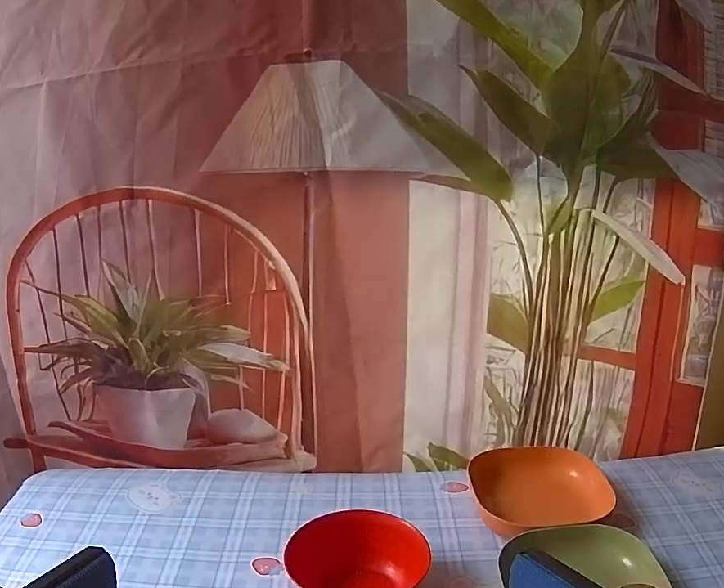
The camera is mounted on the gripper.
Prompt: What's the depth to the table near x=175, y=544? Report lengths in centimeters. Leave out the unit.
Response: 53.4

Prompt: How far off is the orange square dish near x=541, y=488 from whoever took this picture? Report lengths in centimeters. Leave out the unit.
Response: 62.2

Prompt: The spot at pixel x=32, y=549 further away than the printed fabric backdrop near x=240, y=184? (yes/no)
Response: no

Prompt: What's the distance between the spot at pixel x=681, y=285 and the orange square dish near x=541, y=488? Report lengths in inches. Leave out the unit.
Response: 11.9

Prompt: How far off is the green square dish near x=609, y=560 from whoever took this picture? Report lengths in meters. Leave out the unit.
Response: 0.485

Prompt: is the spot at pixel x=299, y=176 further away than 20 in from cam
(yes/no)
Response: yes

